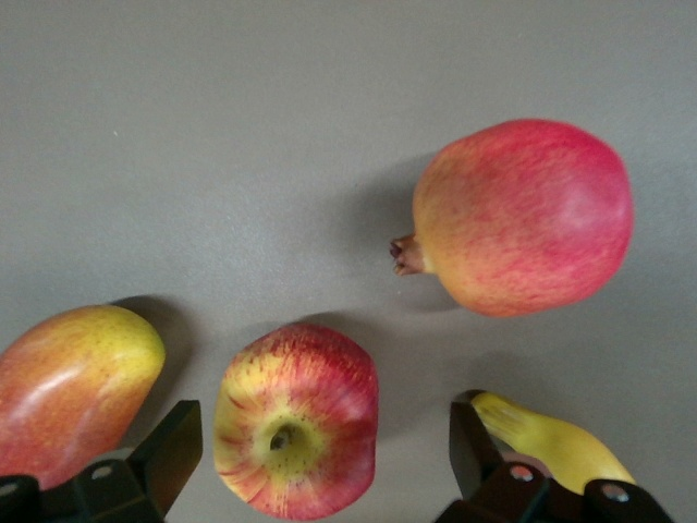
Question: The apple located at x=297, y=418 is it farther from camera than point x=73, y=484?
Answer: Yes.

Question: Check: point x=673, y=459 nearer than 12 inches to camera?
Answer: Yes.

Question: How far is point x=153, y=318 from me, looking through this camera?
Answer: Approx. 8.5 inches.

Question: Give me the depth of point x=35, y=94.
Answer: Approx. 8.3 inches.

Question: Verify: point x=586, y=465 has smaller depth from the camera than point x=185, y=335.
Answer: Yes.

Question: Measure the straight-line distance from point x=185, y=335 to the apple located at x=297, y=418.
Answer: Approx. 3.7 inches.

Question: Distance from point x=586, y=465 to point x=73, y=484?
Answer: Approx. 7.3 inches.

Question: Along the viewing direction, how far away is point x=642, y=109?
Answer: Approx. 7.6 inches.

